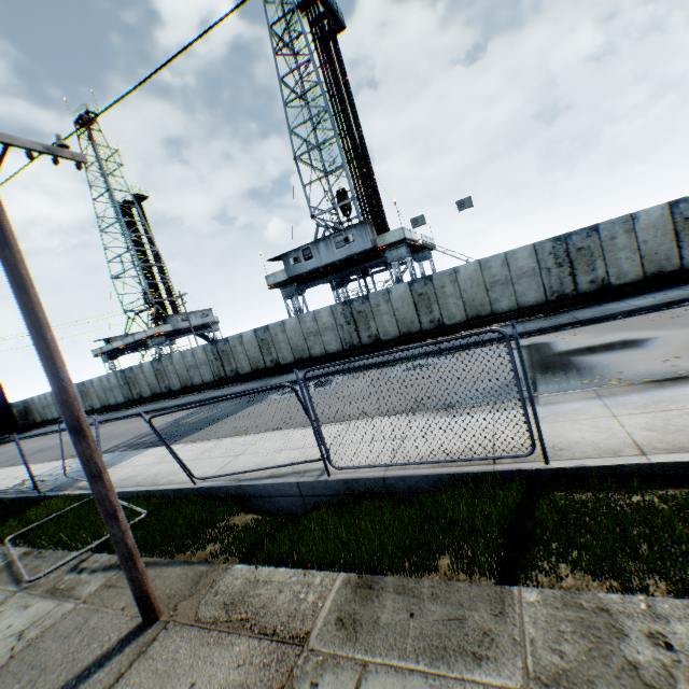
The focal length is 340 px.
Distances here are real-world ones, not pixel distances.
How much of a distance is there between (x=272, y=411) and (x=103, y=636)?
9.97 meters

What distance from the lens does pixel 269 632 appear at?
3.68 meters

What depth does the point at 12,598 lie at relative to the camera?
19.1 feet

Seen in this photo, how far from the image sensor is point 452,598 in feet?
11.3

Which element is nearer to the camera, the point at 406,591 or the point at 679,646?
the point at 679,646

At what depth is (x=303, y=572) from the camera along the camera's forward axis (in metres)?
4.41

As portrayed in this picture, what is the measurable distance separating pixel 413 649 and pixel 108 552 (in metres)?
6.42

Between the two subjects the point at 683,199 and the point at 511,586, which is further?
the point at 683,199

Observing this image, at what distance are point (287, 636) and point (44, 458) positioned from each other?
2290 centimetres

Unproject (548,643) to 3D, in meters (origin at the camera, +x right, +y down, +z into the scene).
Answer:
(1.66, 2.43, 2.81)

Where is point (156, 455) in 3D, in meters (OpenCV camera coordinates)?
(-6.56, 3.89, 12.02)

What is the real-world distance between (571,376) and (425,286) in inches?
415

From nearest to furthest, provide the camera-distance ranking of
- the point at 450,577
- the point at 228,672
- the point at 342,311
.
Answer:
the point at 228,672 < the point at 450,577 < the point at 342,311

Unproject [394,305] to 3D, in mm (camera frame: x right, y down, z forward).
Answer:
(2797, -2196, 19250)

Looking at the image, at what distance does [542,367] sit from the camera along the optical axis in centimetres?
992

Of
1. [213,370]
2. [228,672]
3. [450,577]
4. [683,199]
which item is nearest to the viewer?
[228,672]

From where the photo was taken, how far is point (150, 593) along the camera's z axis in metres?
4.32

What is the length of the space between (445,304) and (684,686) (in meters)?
16.7

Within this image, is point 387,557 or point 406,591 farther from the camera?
point 387,557

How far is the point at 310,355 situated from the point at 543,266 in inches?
537

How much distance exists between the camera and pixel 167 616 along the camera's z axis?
14.3 feet

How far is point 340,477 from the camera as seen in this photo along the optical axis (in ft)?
21.6

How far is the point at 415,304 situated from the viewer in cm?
1880
